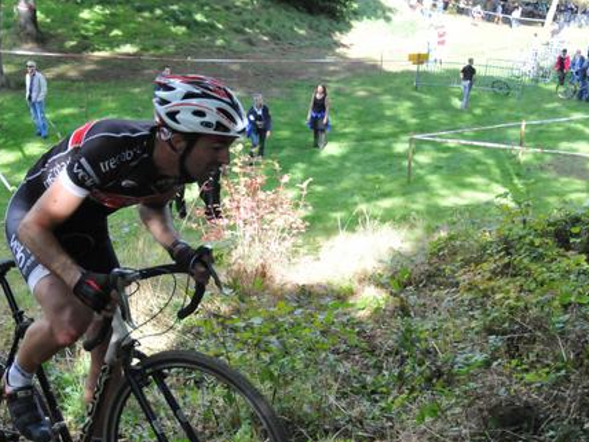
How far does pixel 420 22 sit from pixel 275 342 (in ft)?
148

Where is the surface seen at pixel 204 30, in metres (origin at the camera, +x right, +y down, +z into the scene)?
(-3.94, -8.25, 35.37)

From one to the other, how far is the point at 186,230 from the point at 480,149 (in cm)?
1130

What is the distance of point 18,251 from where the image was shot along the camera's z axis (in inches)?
173

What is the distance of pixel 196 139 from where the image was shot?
13.1ft

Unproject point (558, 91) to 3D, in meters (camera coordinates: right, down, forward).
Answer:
(10.17, -5.01, 33.36)

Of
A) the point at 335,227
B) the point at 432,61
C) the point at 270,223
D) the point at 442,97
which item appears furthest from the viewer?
the point at 432,61

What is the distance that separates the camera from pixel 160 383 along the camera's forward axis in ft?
13.1

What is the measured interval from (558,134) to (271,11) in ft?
68.2

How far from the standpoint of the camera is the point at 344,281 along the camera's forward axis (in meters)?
10.0

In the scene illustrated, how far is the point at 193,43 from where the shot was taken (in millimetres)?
33478

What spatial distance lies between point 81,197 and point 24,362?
1150 mm

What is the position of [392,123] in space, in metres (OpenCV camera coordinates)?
(2.99, -3.01, 25.78)

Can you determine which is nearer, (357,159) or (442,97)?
(357,159)

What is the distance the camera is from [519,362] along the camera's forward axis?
646 centimetres

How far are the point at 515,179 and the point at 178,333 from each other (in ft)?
42.2

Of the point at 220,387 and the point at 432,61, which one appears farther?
the point at 432,61

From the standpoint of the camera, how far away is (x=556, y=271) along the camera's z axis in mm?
8738

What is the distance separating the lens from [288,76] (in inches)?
1237

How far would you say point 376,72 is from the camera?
1359 inches

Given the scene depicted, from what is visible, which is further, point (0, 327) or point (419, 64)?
point (419, 64)

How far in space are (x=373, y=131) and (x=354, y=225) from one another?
34.5 ft

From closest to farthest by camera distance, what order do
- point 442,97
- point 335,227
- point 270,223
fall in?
point 270,223
point 335,227
point 442,97
